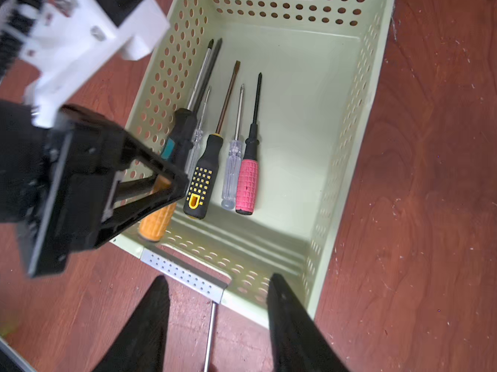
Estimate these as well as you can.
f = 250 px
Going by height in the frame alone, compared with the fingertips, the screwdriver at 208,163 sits higher.
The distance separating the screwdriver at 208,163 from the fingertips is 19.7 cm.
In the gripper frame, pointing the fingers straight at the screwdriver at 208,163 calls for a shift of 1.9 cm left and 5.5 cm down.
